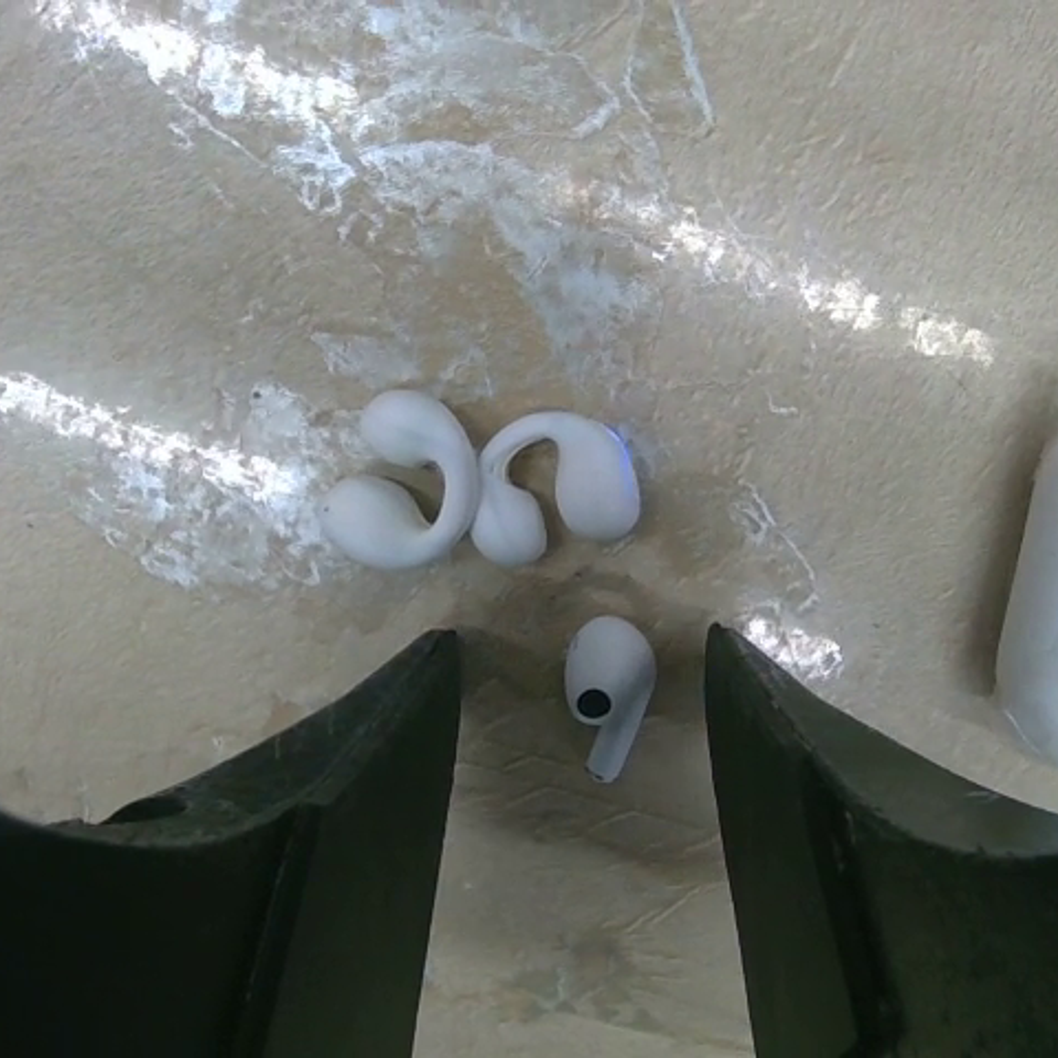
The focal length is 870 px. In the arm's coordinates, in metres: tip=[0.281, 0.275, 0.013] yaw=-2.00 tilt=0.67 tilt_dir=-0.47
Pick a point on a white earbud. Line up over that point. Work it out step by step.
White earbud: pixel (607, 660)
Where the gripper would land: (580, 646)
Offset right in the image ≈ 0.004 m
Offset up in the image ≈ 0.000 m
Image right, in the arm's axes = (cos(yaw), sin(yaw)) = (cos(-2.00), sin(-2.00)) = (-0.416, -0.909)
Image up, in the arm's axes = (-sin(yaw), cos(yaw)) = (0.909, -0.416)
Move = offset right × image right + offset up × image up = 0.004 × (-0.416, -0.909) + 0.000 × (0.909, -0.416) = (-0.002, -0.004) m
Target = tip + move = (0.281, 0.275) + (-0.002, -0.004) = (0.279, 0.271) m
Length of the move = √((-0.002)² + (-0.004)²) = 0.004 m
Lined up to begin with (within 0.02 m)? 0.004 < 0.02, so yes
